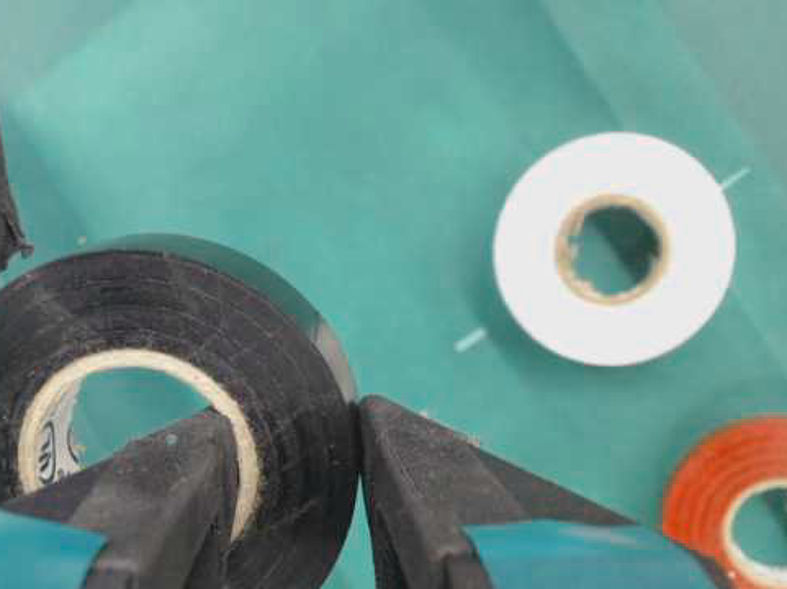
Planning a pinch grasp on the tape at pixel (640, 172): how wide is it in cm?
Answer:
About 7.7 cm.
What's the depth of the tape at pixel (640, 172) in this frame in cm?
Answer:
It's roughly 34.7 cm from the lens.
